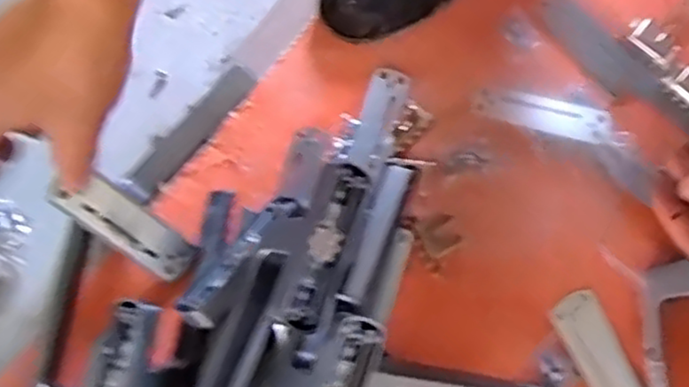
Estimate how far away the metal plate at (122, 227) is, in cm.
45.0
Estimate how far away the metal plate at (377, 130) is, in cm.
49.9
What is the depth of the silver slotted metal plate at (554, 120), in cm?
49.7
